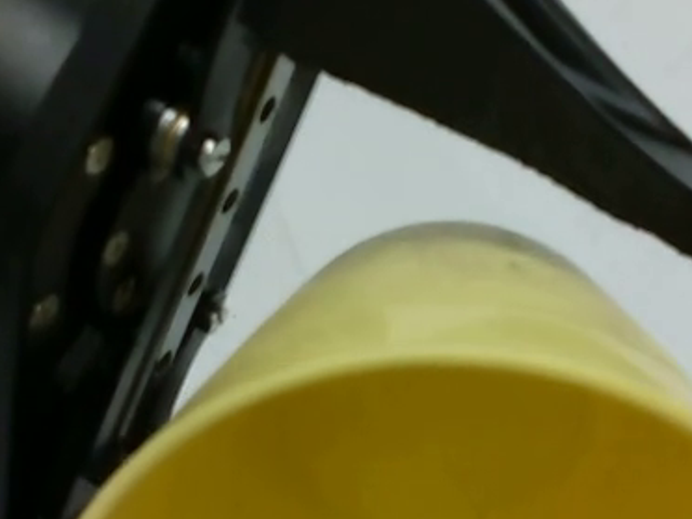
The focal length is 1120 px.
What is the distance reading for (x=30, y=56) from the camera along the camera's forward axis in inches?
5.78

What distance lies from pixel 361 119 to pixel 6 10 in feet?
1.907

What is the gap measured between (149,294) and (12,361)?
2.4cm

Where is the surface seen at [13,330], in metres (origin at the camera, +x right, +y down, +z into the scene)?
(-0.041, 0.009, 0.139)

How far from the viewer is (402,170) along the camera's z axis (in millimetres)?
710

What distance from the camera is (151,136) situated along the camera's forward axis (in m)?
0.141

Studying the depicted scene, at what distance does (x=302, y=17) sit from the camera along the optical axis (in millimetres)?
148

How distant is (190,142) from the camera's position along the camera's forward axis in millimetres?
145

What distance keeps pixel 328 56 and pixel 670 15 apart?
1.529 ft

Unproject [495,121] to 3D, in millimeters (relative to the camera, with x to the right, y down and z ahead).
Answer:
(19, -18, 148)

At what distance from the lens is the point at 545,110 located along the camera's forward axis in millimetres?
146

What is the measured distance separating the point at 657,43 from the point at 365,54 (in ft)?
1.525

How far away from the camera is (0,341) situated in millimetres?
141

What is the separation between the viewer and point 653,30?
580mm

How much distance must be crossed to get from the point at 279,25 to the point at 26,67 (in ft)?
0.108

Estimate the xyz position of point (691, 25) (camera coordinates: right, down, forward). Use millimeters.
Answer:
(171, -116, 571)

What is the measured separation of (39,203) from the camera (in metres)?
0.131
